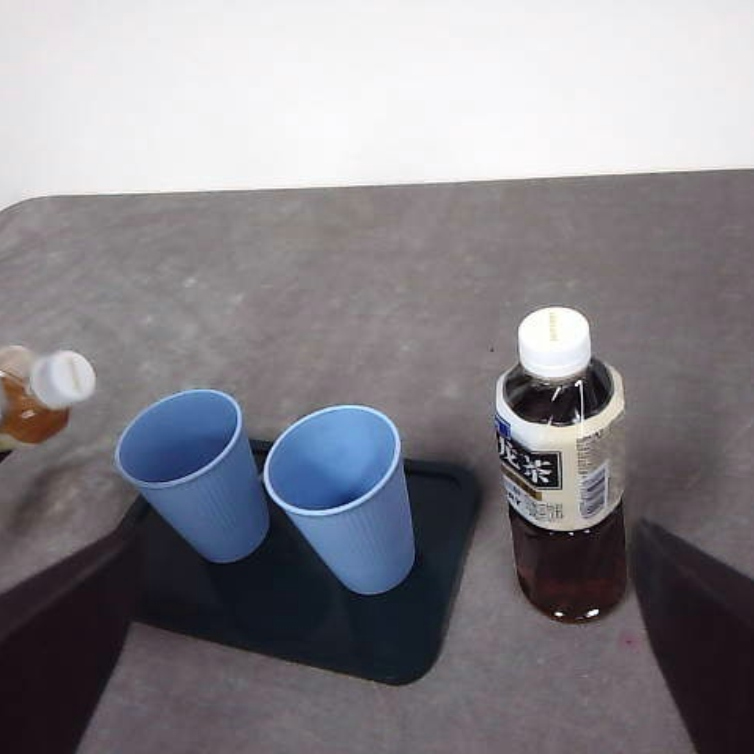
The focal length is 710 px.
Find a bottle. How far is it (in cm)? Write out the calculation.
Pixel: (560, 401)
Opposite edges: (501, 466), (622, 463)
Apparent span = √((622 − 501)² + (466 − 463)²) = 121 px
Actual span ≈ 5.7 cm
Depth = focal length × actual span ÷ apparent span = 710 × 5.7 ÷ 121 = 33.4 cm
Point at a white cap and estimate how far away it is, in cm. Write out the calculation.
Pixel: (553, 336)
Opposite edges: (519, 342), (589, 342)
Apparent span = 589 − 519 = 70 px
Actual span ≈ 3.0 cm
Depth = focal length × actual span ÷ apparent span = 710 × 3.0 ÷ 70 = 30.4 cm
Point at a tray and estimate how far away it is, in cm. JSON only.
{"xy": [274, 603], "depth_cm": 47.2}
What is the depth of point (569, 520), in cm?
35.4
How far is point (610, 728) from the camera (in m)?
0.38
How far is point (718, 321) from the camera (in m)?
0.58
